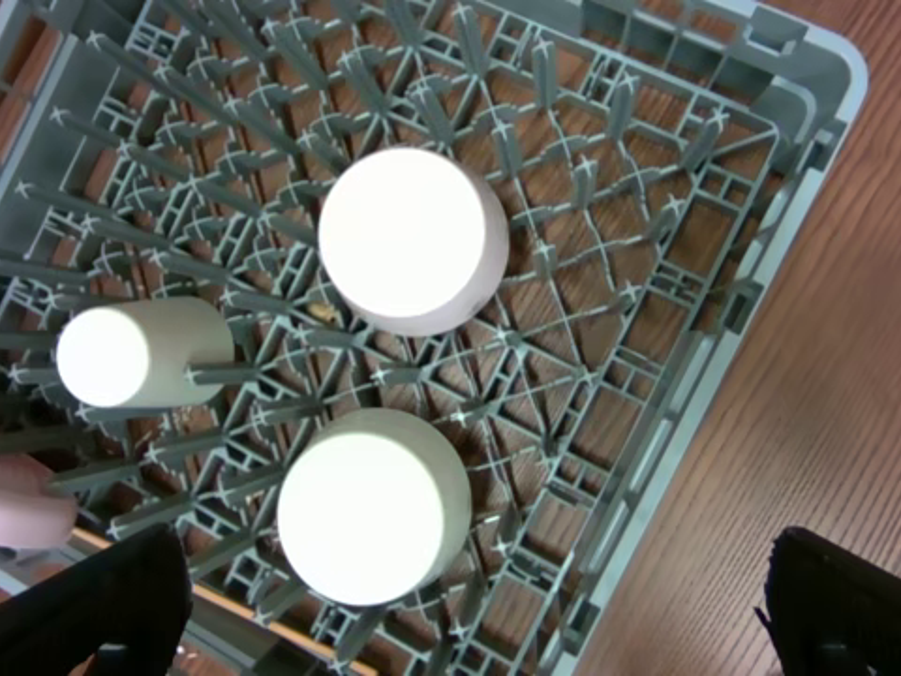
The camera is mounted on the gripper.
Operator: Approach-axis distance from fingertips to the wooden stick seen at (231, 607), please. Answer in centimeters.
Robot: 22.8 centimeters
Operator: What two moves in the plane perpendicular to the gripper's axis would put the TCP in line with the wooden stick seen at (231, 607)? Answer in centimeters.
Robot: 16.9 centimeters left and 27.2 centimeters down
